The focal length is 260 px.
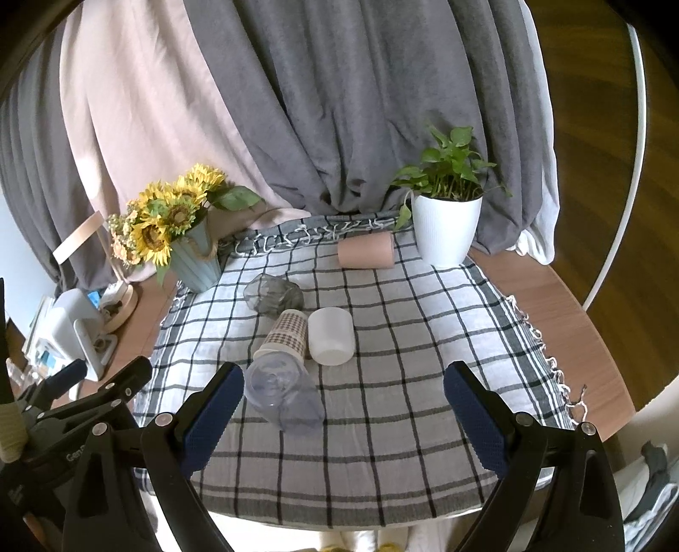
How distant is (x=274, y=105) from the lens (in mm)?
402

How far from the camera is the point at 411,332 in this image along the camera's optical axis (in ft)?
1.30

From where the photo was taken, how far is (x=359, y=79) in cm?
35.4

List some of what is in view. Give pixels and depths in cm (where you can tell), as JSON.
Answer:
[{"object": "white cup", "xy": [331, 336], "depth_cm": 34.6}, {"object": "patterned paper cup", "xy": [285, 338], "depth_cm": 34.5}, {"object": "dark glass cup", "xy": [274, 294]}, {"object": "pink cup", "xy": [365, 251], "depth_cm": 49.0}, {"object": "clear plastic cup", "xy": [282, 395]}, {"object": "white potted plant", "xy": [446, 221], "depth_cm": 42.0}]

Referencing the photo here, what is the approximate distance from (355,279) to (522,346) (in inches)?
13.00

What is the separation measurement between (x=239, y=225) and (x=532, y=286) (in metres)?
0.70

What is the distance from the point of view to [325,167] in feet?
1.76

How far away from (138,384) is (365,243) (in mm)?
436

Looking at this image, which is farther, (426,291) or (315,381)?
(426,291)

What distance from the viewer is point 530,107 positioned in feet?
0.95

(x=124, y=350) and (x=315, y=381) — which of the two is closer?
(x=315, y=381)

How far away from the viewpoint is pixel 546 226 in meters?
0.43

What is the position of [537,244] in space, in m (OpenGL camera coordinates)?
(0.451, 0.109, -0.476)

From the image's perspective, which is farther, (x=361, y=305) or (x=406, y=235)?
(x=406, y=235)

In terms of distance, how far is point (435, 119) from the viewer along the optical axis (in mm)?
412

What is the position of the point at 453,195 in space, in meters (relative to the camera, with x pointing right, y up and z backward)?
(0.204, 0.178, -0.427)

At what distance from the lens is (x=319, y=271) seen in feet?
1.77

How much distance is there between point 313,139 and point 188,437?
0.56 metres
